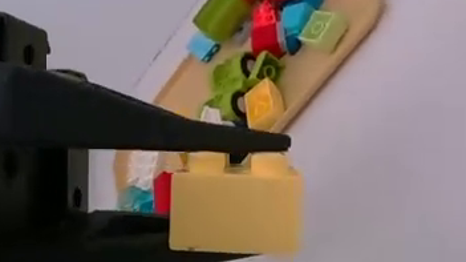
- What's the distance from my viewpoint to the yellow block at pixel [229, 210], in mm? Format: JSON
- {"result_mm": 132}
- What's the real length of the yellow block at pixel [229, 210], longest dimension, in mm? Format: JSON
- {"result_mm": 33}
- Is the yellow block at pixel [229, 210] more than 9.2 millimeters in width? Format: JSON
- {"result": true}
